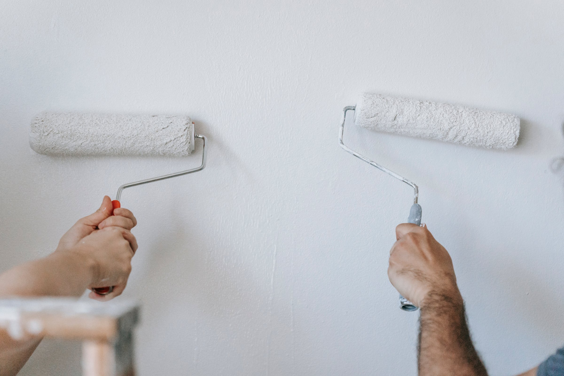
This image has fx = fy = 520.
| measured depth of the paint roller at (430, 128) | 0.73 m |
| measured depth of the roller handle at (417, 221) | 0.72 m |
| measured depth of pixel (399, 142) | 0.77 m |
| measured depth of pixel (533, 65) | 0.78 m |
| measured depth of pixel (409, 56) | 0.76 m |
| measured depth of pixel (251, 23) | 0.74 m |
| direct distance pixel (399, 142)–the paint roller at (430, 128) | 0.05 m |
| range pixel (533, 65) to the roller handle at (417, 221) | 0.30 m |
